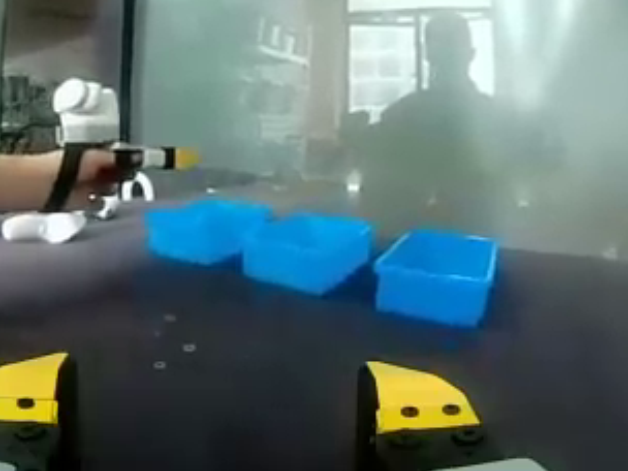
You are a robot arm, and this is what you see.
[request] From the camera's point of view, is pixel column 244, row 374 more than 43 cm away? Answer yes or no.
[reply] No.
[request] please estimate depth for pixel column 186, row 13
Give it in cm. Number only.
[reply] 86.0
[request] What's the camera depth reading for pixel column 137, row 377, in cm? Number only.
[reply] 29.3
